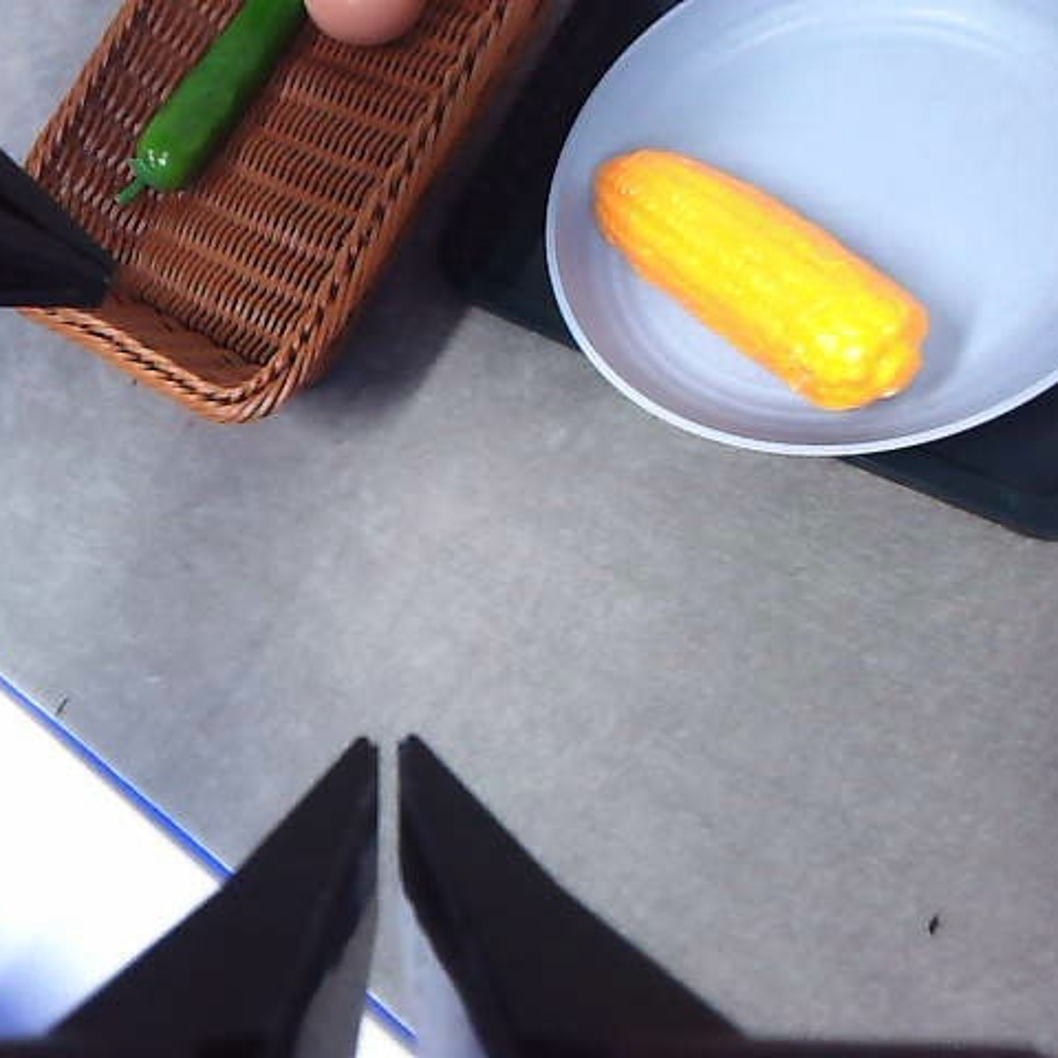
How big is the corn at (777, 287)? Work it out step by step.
Real size: about 13.2 cm
Endpoints: (606, 163), (910, 383)
Size in the image = sqrt((910 - 606)^2 + (383 - 163)^2) = 375 px
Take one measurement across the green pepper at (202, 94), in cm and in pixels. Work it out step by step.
Real size: about 3.1 cm
Endpoints: (181, 79), (236, 119)
Size in the image = sqrt((236 - 181)^2 + (119 - 79)^2) = 68 px
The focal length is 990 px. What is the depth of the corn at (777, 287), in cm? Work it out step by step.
Depth = focal length * real size / size in the image = 990 * 13.2 / 375 = 34.8 cm
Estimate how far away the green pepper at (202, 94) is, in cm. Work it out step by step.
Depth = focal length * real size / size in the image = 990 * 3.1 / 68 = 45.1 cm
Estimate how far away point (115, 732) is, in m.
0.434
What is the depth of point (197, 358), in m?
0.425
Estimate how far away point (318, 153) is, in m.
0.458
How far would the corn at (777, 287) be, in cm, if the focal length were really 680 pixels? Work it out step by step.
Depth = focal length * real size / size in the image = 680 * 13.2 / 375 = 23.9 cm
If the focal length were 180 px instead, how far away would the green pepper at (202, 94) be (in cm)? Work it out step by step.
Depth = focal length * real size / size in the image = 180 * 3.1 / 68 = 8.2 cm
